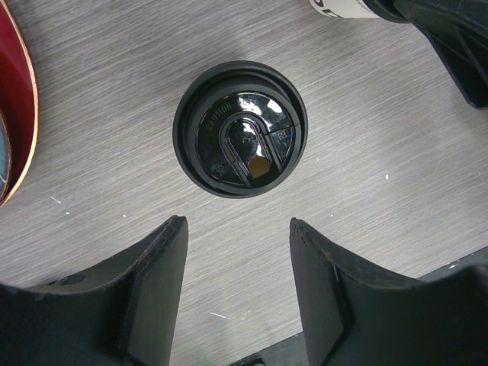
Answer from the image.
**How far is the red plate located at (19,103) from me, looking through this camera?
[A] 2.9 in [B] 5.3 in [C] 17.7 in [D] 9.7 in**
[D] 9.7 in

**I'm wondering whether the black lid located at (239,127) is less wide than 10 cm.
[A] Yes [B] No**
[A] Yes

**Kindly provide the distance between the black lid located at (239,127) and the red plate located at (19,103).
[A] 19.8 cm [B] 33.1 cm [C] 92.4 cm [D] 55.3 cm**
[A] 19.8 cm

